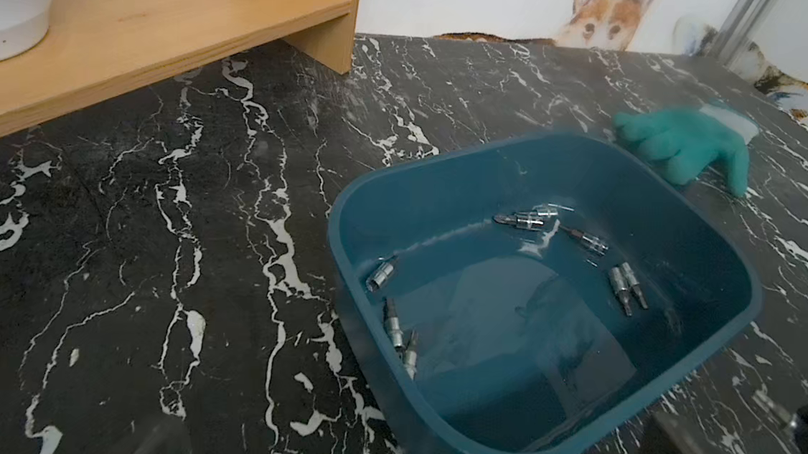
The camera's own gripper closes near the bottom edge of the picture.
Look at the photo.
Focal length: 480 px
[request] Please say whether the dark teal plastic storage box at pixel 491,417 lies to the right of the robot's hand.
[reply] yes
[request] How much does the wrist need to advance for the fingertips to be even with the dark teal plastic storage box at pixel 491,417? (Unit: inches)
[reply] approximately 4.3 inches
